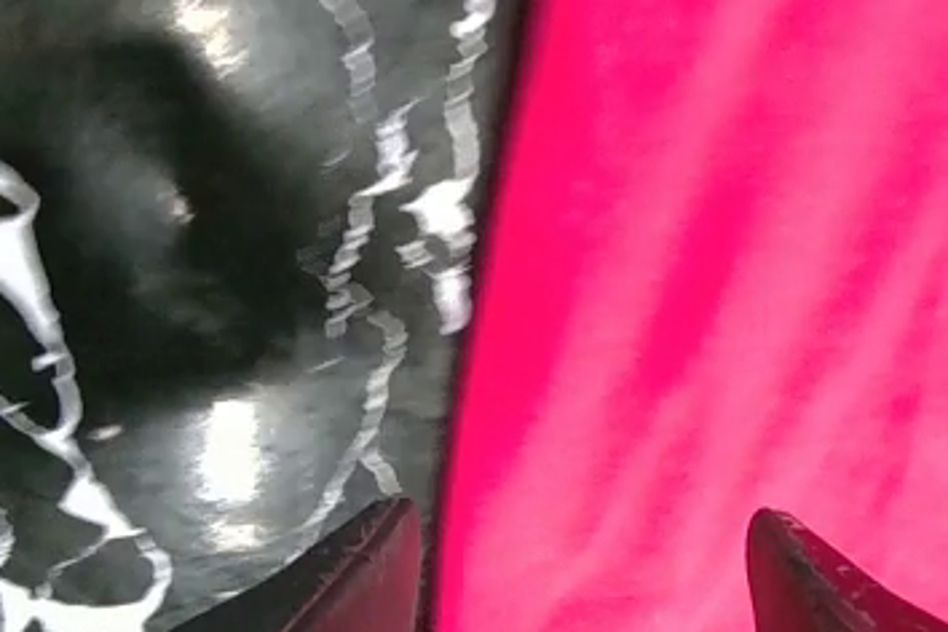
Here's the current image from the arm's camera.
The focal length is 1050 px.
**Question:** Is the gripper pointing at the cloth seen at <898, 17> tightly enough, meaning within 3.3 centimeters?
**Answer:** Nope

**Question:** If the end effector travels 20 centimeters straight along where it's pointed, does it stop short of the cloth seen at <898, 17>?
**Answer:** Nope

